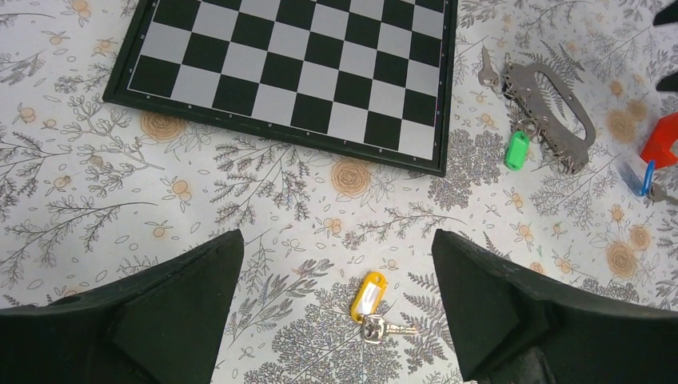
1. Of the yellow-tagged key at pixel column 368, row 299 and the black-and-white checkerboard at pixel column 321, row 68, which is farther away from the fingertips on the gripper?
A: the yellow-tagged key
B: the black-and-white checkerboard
B
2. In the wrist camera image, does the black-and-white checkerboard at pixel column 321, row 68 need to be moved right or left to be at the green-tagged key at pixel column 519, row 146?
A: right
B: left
A
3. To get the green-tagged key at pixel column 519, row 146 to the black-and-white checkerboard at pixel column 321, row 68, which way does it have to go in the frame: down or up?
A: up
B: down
A
